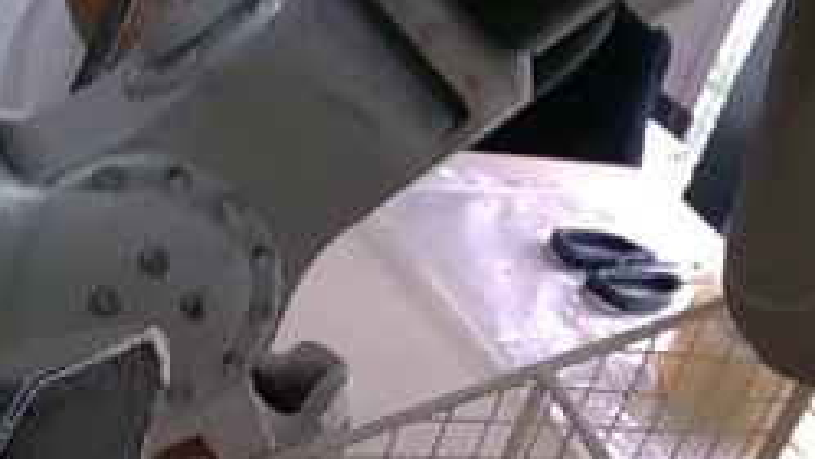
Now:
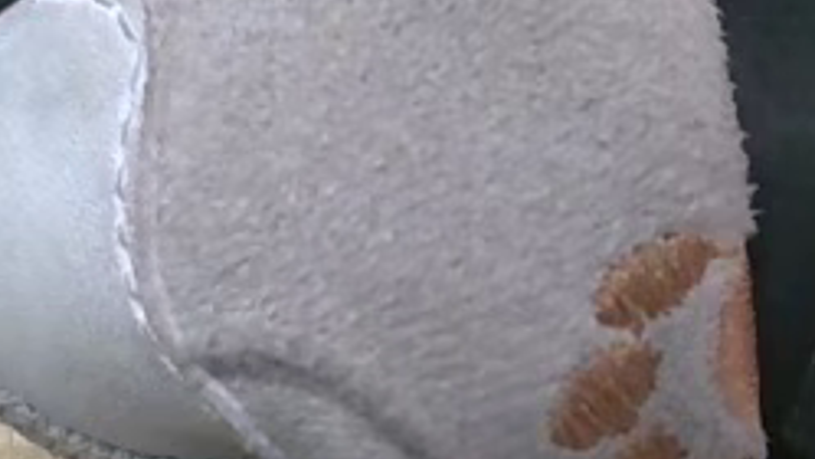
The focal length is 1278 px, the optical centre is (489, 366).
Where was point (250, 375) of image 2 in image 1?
out of view
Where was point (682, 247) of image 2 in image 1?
out of view
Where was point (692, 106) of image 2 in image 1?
out of view
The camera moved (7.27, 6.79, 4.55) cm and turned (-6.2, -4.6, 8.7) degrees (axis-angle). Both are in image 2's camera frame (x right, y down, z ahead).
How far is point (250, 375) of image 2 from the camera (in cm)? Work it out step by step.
In image 1: out of view, so can't triangulate
Estimated depth: about 5.6 cm
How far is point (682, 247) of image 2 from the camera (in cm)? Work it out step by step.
In image 1: out of view, so can't triangulate
Estimated depth: about 5.9 cm
